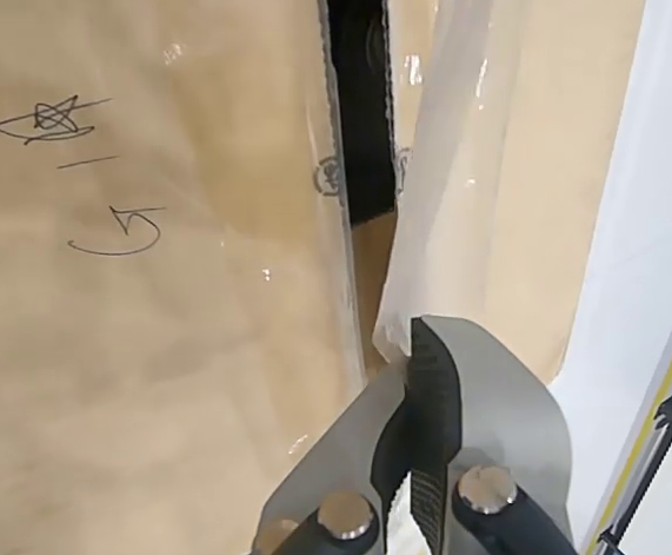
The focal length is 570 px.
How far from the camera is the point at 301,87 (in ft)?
0.418

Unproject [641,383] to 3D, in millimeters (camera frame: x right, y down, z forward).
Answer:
(1381, 508, 2398)

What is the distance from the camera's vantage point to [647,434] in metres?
2.827

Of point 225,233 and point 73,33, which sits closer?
point 73,33

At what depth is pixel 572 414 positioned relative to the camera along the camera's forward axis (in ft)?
7.225

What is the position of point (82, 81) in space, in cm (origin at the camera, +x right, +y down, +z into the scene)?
(-4.6, -3.4, 11.3)

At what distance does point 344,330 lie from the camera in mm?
165

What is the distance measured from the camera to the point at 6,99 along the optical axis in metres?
0.111

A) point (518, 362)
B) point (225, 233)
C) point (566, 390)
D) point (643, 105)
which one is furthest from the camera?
point (566, 390)

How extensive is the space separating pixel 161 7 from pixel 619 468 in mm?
3407

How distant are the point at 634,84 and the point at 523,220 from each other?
4.642 feet

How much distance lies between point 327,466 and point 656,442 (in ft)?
11.320

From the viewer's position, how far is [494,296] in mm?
211

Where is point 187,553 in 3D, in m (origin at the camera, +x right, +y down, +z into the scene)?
(-0.051, 0.095, 0.194)

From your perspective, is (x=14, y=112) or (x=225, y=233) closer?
(x=14, y=112)

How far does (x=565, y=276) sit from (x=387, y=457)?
0.529ft

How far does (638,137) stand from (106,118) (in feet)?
5.375

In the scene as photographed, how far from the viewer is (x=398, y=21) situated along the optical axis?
124mm

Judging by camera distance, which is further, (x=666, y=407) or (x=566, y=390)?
(x=666, y=407)

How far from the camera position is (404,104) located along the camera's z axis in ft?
0.434

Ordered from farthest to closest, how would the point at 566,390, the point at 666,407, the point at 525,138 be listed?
the point at 666,407, the point at 566,390, the point at 525,138

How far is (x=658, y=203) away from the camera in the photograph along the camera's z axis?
5.532 ft

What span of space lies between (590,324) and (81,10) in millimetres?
2002
